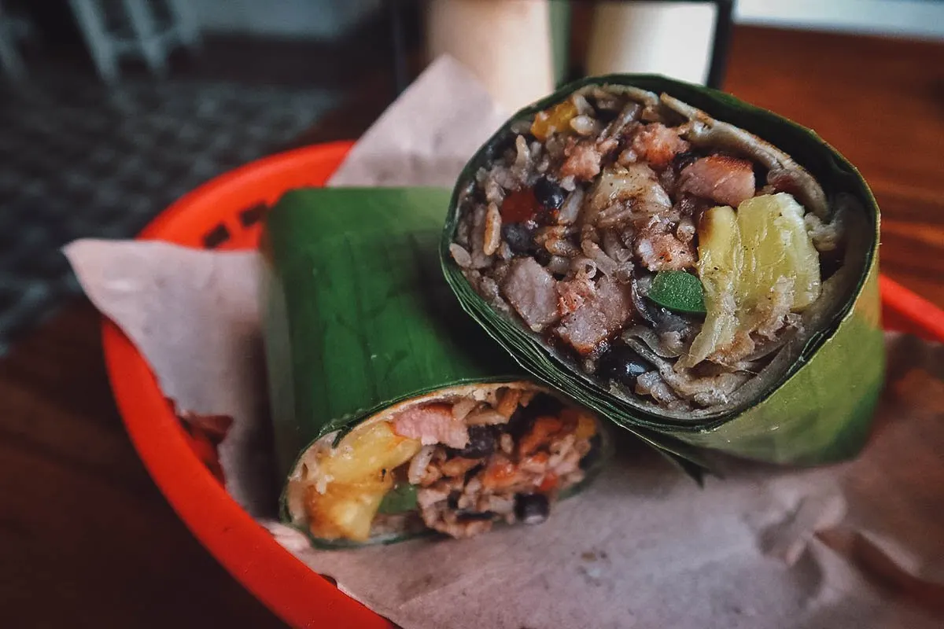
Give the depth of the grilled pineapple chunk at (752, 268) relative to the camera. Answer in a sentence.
The z-distance from the camera to the grilled pineapple chunk at (752, 268) is 16.9 cm.

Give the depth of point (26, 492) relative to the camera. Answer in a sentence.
The z-distance from the camera to point (26, 492) is 21.7 cm.

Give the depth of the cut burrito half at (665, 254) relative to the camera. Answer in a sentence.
The z-distance from the camera to the cut burrito half at (665, 254) is 17.3 cm.

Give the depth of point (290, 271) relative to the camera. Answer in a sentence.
The z-distance from the camera to point (290, 271) is 21.9 cm.

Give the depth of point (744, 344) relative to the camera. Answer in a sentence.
The z-distance from the camera to point (744, 344) is 16.9 cm.

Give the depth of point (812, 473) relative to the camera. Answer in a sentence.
The z-distance from the camera to point (812, 473) is 21.4 cm.

